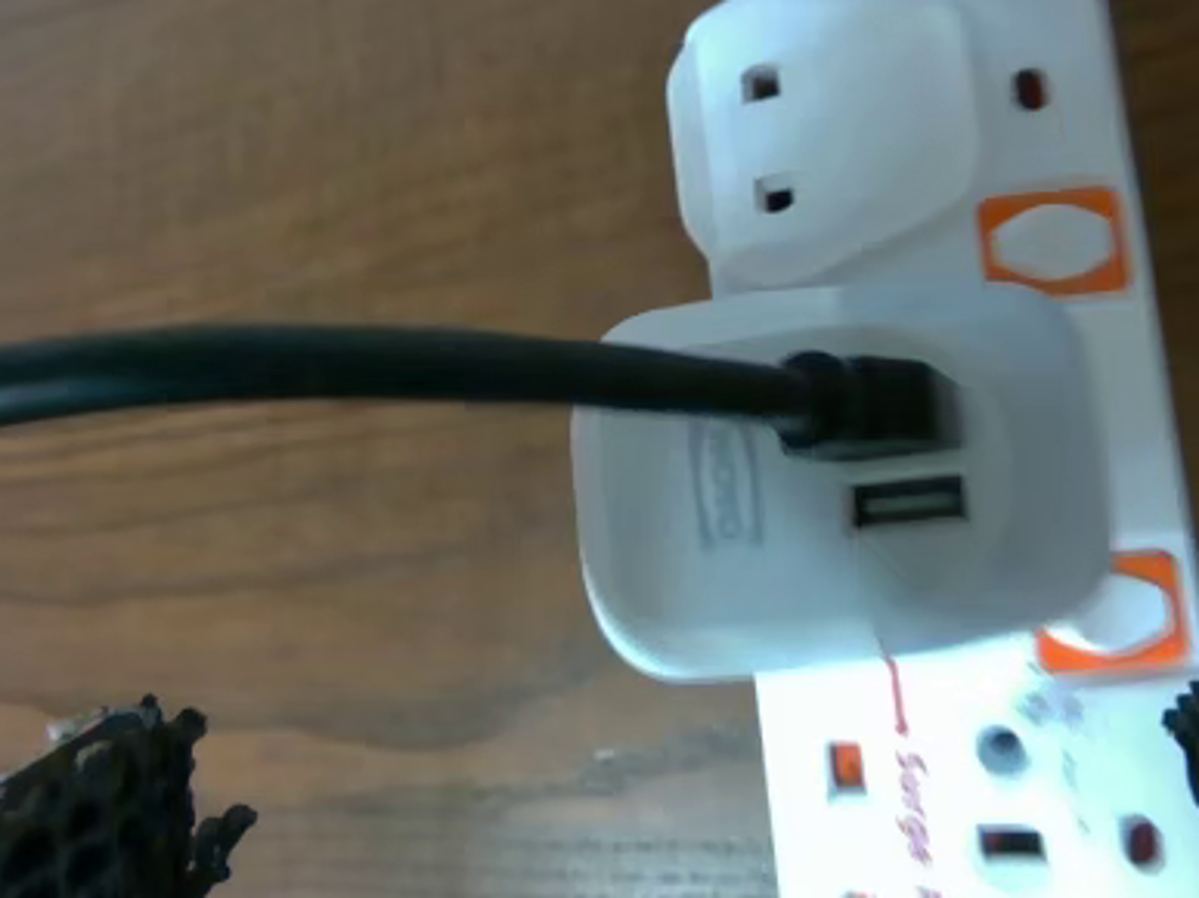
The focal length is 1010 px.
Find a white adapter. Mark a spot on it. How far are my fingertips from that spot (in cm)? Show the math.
Where the fingertips would meet: at (651, 766), depth ~ 9.5 cm
White adapter: at (769, 558), depth ~ 12.2 cm
Forward = object depth - fingertip depth = 12.2 - 9.5 = 2.7 cm
Right of the fingertips ~ 1.4 cm
Down from the fingertips ~ -1.5 cm
Distance = sqrt(forward**2 + right**2 + down**2) = sqrt(2.7**2 + 1.4**2 + (-1.5)**2) = 3.4 cm
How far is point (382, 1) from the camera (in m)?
0.219
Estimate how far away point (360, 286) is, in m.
0.215
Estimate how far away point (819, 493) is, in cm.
12.0
